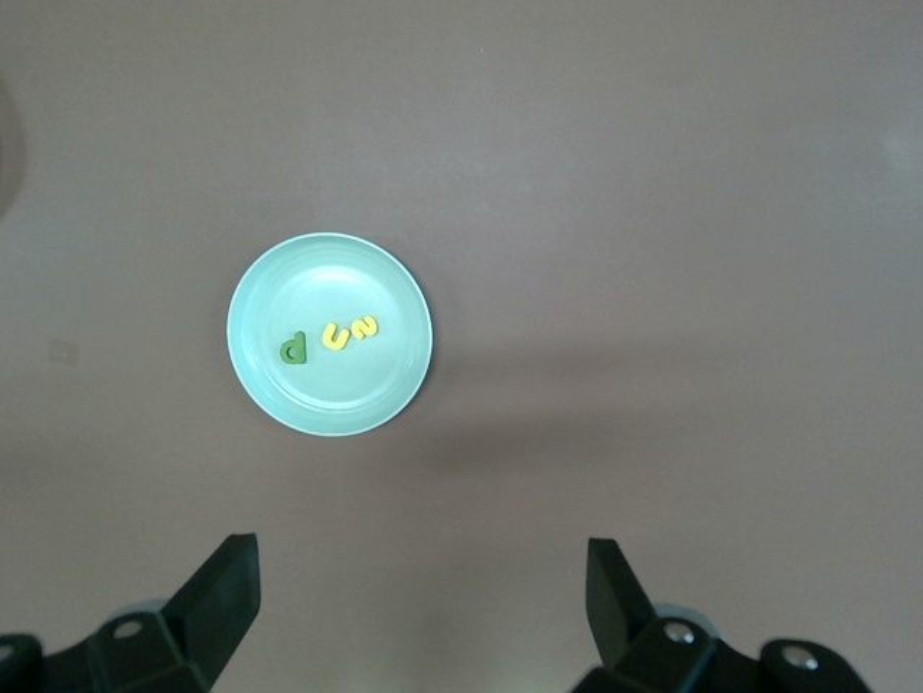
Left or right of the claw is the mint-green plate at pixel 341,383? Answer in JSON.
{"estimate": "left"}
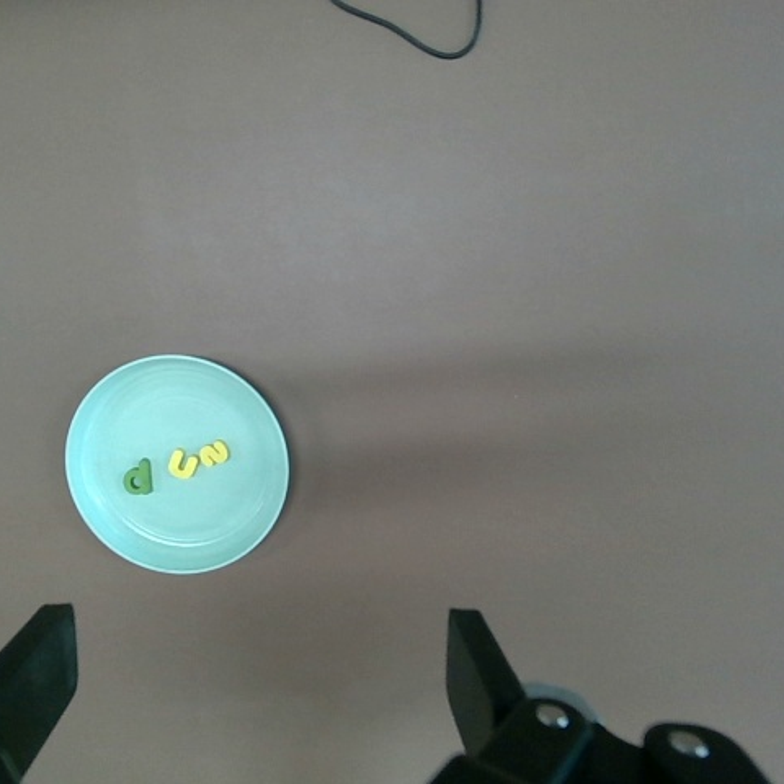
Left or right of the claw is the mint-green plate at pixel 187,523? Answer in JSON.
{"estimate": "left"}
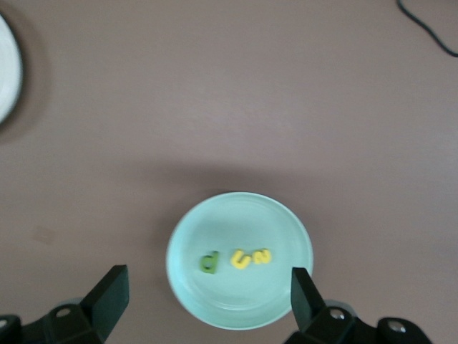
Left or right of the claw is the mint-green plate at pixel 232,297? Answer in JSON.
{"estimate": "right"}
